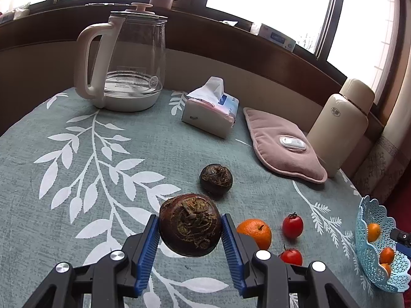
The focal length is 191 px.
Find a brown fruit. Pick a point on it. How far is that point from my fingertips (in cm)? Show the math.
Where the fingertips would meet: pixel (189, 220), depth ≈ 13.1 cm
Brown fruit: pixel (189, 225), depth ≈ 10.7 cm
Forward = object depth - fingertip depth = 10.7 - 13.1 = -2.4 cm
Right of the fingertips ≈ 0.0 cm
Down from the fingertips ≈ -0.3 cm
Total distance = √(forward² + right² + down²) = √((-2.4)² + 0.0² + (-0.3)²) = 2.4 cm
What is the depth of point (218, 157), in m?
0.282
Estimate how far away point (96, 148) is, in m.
0.227
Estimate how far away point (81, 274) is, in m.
0.068
